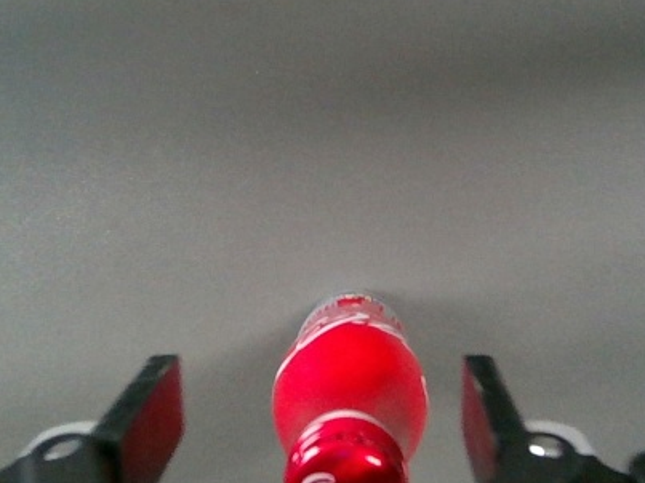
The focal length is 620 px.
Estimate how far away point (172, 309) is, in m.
0.303
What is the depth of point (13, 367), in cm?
29.9
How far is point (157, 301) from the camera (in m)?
0.303
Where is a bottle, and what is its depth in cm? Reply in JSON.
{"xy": [351, 392], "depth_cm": 16.5}
